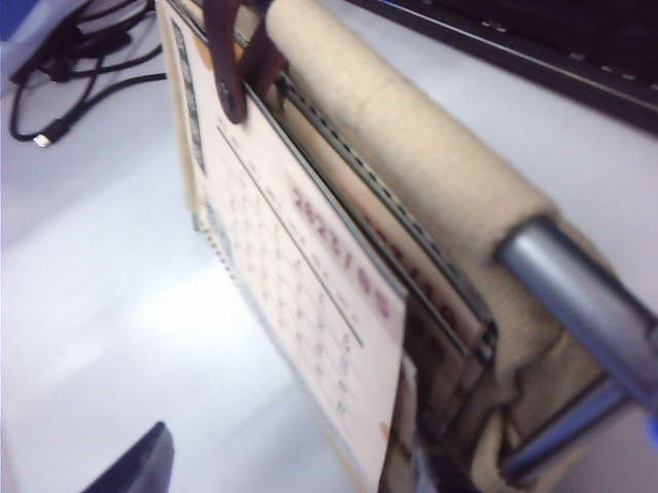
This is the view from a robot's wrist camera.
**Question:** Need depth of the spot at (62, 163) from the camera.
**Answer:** 0.331 metres

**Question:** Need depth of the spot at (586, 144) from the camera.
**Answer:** 0.227 metres

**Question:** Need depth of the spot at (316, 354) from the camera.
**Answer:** 0.152 metres

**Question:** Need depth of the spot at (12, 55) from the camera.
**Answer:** 0.377 metres

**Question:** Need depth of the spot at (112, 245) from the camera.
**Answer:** 0.279 metres

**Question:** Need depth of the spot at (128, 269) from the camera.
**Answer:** 0.267 metres

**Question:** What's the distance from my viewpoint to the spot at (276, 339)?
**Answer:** 0.219 metres

